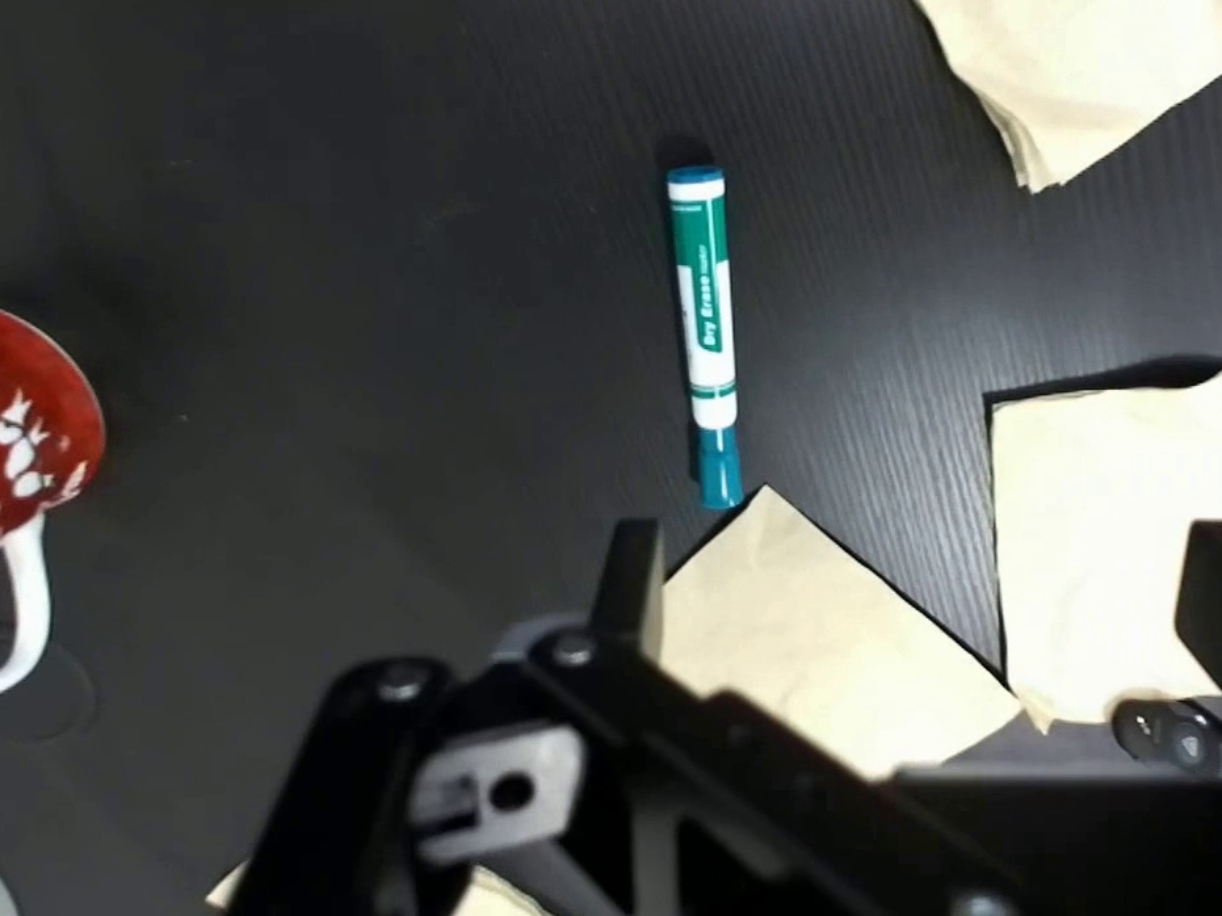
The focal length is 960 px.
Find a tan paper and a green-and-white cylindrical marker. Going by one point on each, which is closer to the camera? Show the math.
Tan paper: at (1117, 461), depth ≈ 40.4 cm
Green-and-white cylindrical marker: at (692, 183), depth ≈ 33.3 cm
Compare the depths: 33.3 < 40.4
Closer: green-and-white cylindrical marker
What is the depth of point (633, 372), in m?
0.377
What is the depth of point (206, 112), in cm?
33.0
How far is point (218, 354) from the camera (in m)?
0.367
